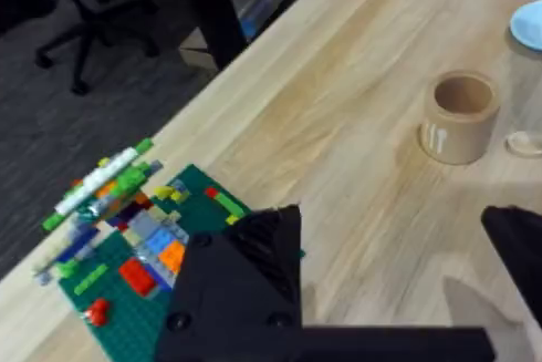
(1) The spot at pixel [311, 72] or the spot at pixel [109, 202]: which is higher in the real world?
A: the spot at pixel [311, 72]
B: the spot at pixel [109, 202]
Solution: B
